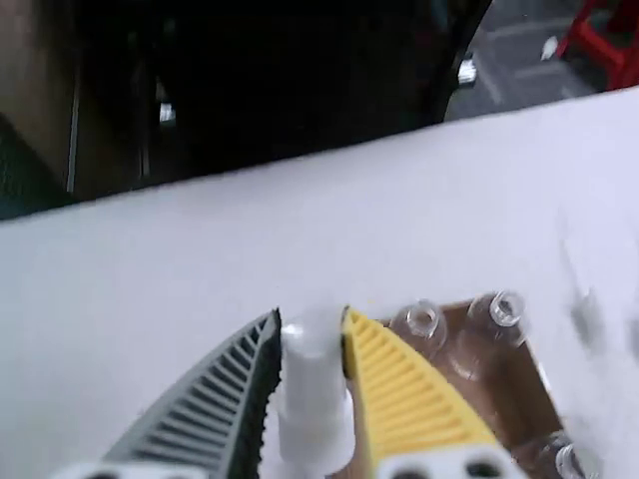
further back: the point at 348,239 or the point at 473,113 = point at 473,113
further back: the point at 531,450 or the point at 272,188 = point at 272,188
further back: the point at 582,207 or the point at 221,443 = point at 582,207
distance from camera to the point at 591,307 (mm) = 396
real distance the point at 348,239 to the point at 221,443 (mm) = 343
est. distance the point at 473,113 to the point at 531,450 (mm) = 1381
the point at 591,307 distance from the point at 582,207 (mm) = 101
